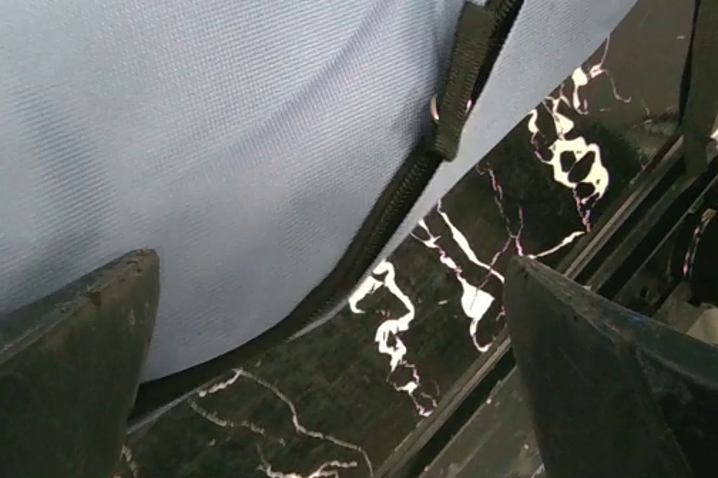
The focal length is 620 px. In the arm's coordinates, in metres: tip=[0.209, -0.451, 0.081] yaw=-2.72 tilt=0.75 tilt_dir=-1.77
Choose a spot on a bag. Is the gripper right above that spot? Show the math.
Bag: at (107, 51)
Where the gripper would land: (285, 234)
Error right in the image ≈ -0.041 m
Error up in the image ≈ 0.050 m
Image right, in the arm's axes = (cos(yaw), sin(yaw)) = (cos(-2.72), sin(-2.72)) = (-0.912, -0.409)
Image up, in the arm's axes = (-sin(yaw), cos(yaw)) = (0.409, -0.912)
Move = error right × image right + error up × image up = -0.041 × (-0.912, -0.409) + 0.050 × (0.409, -0.912) = (0.058, -0.029) m
Target = tip + move = (0.209, -0.451) + (0.058, -0.029) = (0.267, -0.480) m
Length of the move = √(0.058² + (-0.029)²) = 0.065 m
Lined up (within 0.02 m)? 0.065 ≥ 0.02, so no
